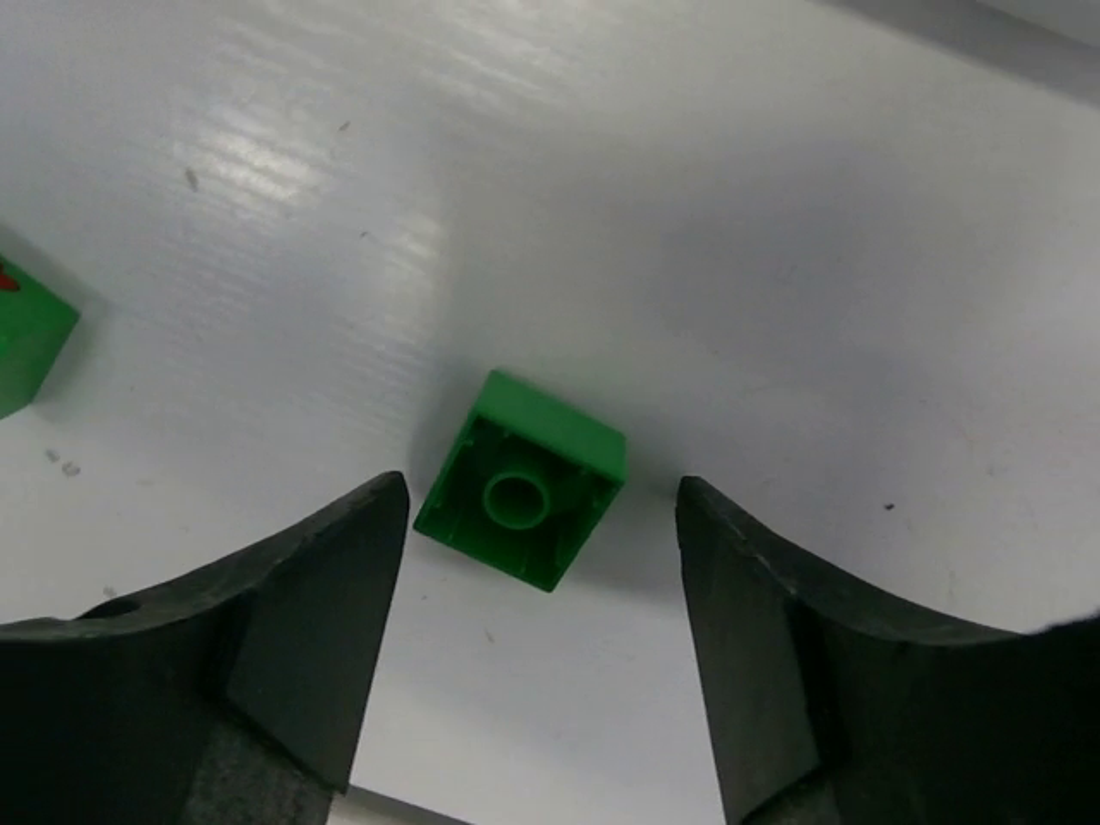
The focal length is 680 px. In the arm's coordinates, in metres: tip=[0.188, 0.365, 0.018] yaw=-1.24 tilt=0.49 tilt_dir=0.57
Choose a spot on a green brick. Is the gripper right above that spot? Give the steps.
Green brick: at (521, 480)
Where the gripper would land: (540, 492)
Offset right in the picture ≈ -0.002 m
Offset up in the picture ≈ 0.008 m
Picture right, in the arm's axes = (cos(yaw), sin(yaw)) = (cos(-1.24), sin(-1.24)) = (0.325, -0.946)
Picture up, in the arm's axes = (-sin(yaw), cos(yaw)) = (0.946, 0.325)
Move = offset right × picture right + offset up × picture up = -0.002 × (0.325, -0.946) + 0.008 × (0.946, 0.325) = (0.007, 0.004) m
New position = tip + move = (0.188, 0.365) + (0.007, 0.004) = (0.195, 0.369) m
Distance to move = √(0.007² + 0.004²) = 0.008 m
Lined up (within 0.02 m)? 0.008 < 0.02, so yes
